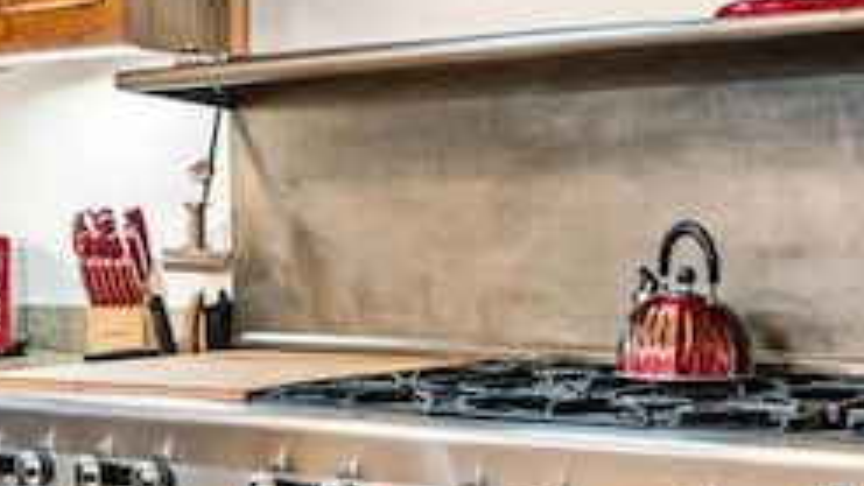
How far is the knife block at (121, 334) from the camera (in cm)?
270.7
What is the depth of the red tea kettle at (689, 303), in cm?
207.4
